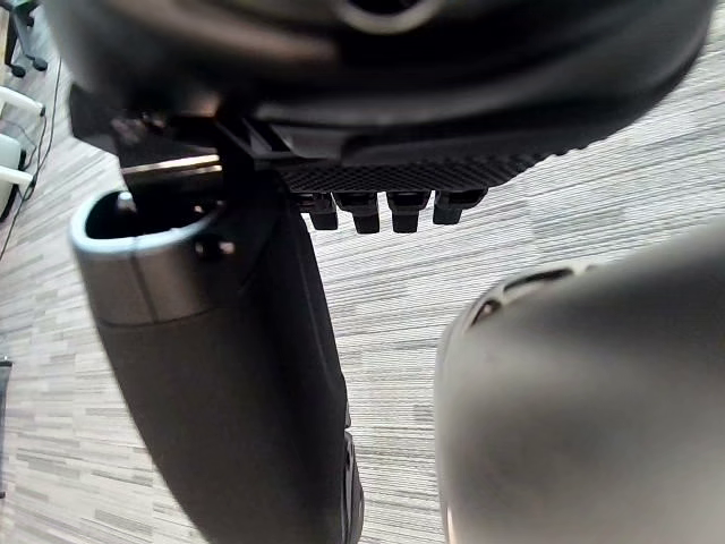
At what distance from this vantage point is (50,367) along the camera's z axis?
1.192 m

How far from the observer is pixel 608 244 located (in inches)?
20.09

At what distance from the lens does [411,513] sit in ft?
1.921

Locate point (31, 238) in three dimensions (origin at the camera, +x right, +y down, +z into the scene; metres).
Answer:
(-1.446, -0.164, 1.425)

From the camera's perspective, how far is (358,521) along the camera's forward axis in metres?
0.101

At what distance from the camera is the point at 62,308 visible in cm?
120.9

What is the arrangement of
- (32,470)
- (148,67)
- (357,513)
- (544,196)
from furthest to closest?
(32,470), (544,196), (357,513), (148,67)

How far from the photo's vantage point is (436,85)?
50 millimetres

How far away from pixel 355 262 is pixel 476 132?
2.162 ft

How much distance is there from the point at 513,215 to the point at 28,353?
5.773 ft

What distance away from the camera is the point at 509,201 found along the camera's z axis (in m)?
0.588

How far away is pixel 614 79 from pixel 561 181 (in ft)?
1.916

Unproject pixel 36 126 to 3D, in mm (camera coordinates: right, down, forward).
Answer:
(-1611, -727, 1600)

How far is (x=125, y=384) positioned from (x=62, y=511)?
154.6 cm

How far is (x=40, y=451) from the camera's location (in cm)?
115.0

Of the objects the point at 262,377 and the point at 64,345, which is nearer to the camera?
the point at 262,377

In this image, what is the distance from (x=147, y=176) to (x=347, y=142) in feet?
0.101

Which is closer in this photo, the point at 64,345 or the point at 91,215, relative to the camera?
the point at 91,215

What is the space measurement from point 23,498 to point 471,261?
1.750 m

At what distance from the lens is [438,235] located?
0.638 metres

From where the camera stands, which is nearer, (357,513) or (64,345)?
(357,513)

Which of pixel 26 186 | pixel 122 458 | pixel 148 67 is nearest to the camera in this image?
pixel 148 67

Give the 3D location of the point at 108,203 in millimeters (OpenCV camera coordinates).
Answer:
(-38, -11, 50)
